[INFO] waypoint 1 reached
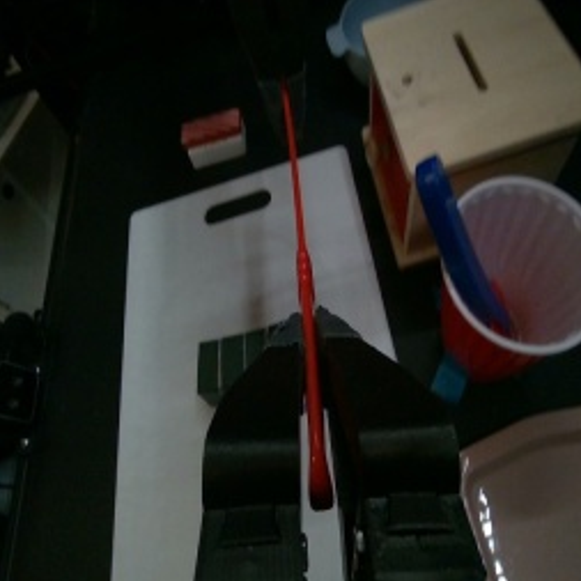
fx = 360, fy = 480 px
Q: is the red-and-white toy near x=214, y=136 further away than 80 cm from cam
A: nope
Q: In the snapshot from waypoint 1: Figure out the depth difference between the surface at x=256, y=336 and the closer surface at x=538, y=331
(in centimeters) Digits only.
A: 6.4
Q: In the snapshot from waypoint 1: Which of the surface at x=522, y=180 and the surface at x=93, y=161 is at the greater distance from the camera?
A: surface at x=93, y=161
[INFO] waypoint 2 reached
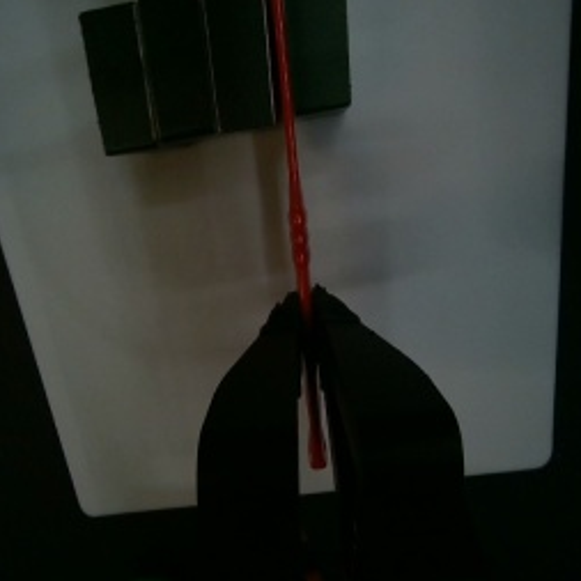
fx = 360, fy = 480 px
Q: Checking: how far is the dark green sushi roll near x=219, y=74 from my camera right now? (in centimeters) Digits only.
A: 11.4
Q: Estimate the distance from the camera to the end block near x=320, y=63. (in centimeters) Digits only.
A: 11.4
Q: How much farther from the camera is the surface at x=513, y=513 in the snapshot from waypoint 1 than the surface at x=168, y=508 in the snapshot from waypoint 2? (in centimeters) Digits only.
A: 5.0
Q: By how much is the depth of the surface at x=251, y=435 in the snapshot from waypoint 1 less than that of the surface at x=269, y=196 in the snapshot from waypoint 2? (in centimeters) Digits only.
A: 9.8
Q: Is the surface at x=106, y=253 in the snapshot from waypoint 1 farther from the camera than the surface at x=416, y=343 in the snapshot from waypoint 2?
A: yep
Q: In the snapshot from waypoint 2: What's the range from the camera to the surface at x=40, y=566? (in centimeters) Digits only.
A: 24.1
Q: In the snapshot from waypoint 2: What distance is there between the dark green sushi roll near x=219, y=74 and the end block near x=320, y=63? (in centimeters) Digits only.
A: 3.2
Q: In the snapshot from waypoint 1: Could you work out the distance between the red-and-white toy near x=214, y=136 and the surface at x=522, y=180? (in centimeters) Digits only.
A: 33.6
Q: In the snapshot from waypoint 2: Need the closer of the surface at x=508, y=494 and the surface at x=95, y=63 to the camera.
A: surface at x=95, y=63
